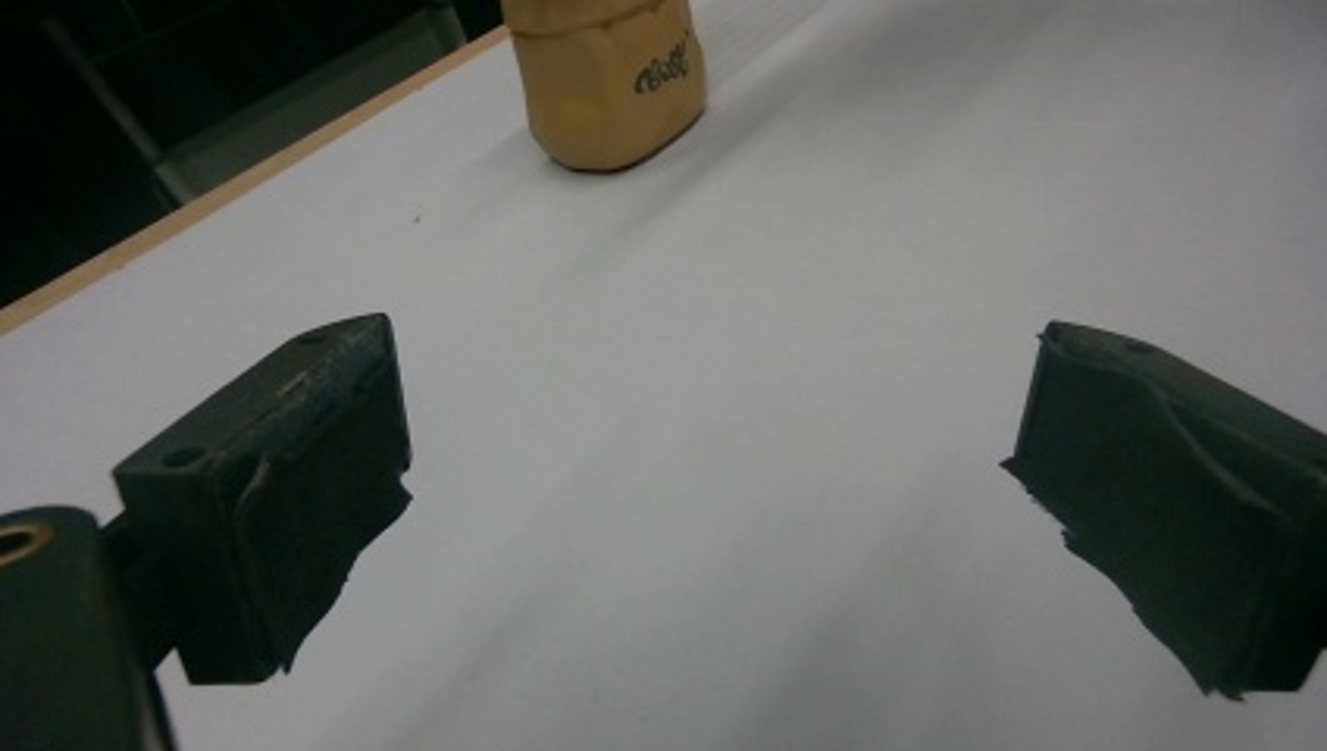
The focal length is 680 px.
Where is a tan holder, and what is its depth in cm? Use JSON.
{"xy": [608, 79], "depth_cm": 26.9}
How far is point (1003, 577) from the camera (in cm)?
13.8
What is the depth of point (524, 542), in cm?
17.1
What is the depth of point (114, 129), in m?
1.293
